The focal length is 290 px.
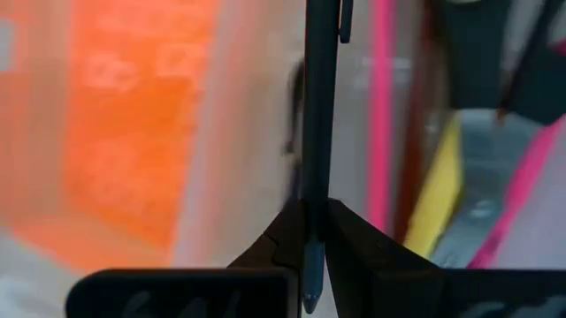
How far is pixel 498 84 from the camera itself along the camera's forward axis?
9.4 cm

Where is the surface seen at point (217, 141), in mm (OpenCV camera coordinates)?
(-35, -10, 151)

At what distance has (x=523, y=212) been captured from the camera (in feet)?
0.357

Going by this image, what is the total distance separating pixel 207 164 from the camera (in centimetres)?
15.6

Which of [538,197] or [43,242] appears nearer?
[538,197]

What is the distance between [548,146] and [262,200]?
11.8cm

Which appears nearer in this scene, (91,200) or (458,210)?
(458,210)

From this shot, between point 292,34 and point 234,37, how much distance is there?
30 millimetres

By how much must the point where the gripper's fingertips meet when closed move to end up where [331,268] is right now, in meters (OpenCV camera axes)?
(0.004, 0.014, -0.023)

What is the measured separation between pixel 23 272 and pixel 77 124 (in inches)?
5.79

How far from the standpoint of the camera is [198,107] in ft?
0.499

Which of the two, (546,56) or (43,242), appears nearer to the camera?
(546,56)

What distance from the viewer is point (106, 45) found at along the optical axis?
0.166 m

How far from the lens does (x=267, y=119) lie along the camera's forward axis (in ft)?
0.462

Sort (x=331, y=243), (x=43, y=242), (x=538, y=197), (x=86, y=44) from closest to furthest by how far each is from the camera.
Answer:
(x=331, y=243) → (x=538, y=197) → (x=86, y=44) → (x=43, y=242)

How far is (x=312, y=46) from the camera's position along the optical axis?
8.3 cm

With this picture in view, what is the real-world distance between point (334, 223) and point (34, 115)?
0.734 feet

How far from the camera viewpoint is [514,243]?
0.367ft

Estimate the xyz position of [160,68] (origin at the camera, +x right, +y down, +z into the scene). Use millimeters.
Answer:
(-68, -51, 157)

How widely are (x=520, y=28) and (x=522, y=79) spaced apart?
0.016 m

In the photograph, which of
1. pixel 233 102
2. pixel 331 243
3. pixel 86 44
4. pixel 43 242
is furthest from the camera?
pixel 43 242

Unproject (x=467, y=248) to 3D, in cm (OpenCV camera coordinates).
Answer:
(7.2, 3.5, 11.2)

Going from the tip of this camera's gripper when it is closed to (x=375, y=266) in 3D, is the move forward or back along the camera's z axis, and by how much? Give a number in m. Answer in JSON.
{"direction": "back", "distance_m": 0.050}

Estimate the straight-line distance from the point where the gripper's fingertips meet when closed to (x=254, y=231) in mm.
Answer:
54

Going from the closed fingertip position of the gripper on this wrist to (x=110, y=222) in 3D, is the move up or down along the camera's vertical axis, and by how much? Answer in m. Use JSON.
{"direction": "down", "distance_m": 0.022}

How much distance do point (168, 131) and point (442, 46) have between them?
138 millimetres

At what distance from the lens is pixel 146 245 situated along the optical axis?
18.0cm
